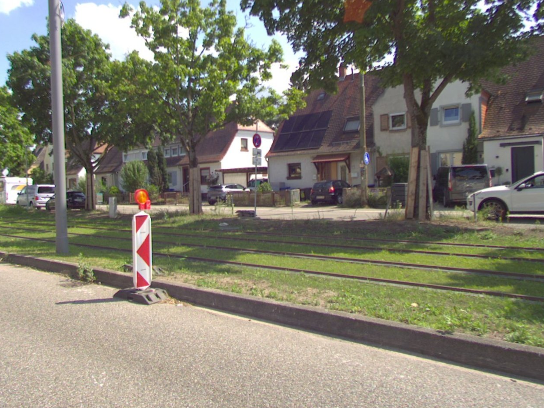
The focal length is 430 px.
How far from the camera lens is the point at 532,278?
709 cm

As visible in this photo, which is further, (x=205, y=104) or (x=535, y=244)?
(x=205, y=104)

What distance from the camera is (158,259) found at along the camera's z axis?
9.53 m

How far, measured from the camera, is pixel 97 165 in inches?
1054

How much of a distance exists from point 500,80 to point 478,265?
9394mm

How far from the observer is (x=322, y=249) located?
10.6m

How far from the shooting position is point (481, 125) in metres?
25.7

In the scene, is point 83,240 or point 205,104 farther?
point 205,104

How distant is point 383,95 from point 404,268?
74.7ft

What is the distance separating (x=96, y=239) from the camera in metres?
13.7

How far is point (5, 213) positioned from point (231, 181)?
1826cm

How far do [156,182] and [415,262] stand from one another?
33408mm

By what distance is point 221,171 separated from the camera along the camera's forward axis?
123ft

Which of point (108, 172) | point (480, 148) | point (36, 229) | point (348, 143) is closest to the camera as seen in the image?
point (36, 229)

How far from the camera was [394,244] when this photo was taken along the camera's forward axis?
11.3 meters

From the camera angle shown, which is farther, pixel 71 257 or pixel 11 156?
pixel 11 156

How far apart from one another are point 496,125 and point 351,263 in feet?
68.6

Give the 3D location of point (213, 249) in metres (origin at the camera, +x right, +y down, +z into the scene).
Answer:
(-1.47, 1.11, 10.76)

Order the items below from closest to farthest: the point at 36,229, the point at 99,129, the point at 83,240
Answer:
the point at 83,240, the point at 36,229, the point at 99,129

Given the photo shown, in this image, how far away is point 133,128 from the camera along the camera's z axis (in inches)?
1014

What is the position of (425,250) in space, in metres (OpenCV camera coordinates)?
(3.43, 1.01, 10.34)

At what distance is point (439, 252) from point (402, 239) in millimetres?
2172

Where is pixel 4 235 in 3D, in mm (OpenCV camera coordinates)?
(-10416, 1212, 15852)
